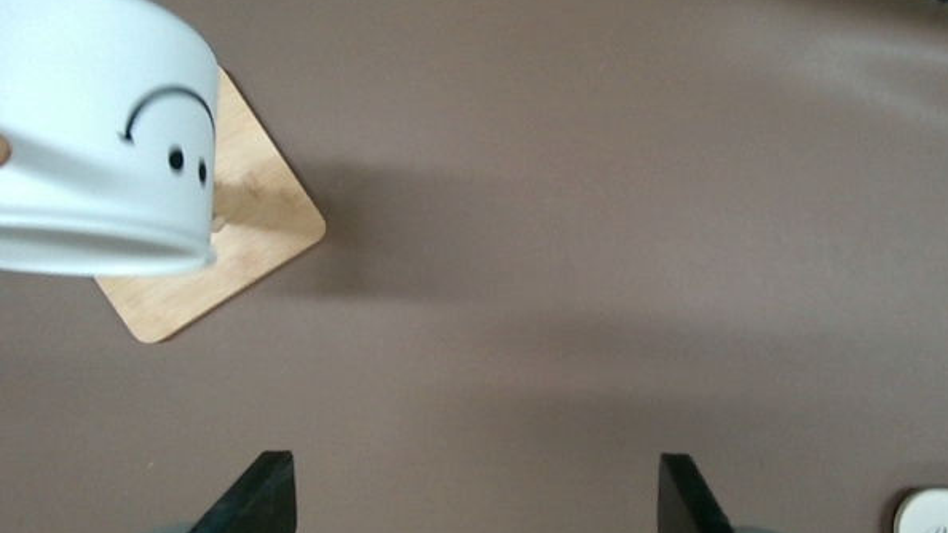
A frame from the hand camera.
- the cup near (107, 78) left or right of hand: Left
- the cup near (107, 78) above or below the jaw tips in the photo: Above
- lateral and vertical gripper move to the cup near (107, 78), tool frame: Left 12.3 cm, up 11.5 cm
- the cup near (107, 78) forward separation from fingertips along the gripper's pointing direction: 4.6 cm
